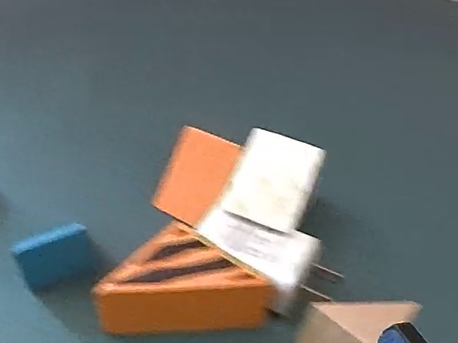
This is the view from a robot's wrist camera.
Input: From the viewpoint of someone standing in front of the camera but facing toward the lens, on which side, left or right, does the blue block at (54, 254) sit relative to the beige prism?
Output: Right.
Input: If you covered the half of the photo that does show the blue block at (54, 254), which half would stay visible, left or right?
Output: Right.
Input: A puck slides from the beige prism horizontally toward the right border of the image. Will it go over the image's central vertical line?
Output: No.
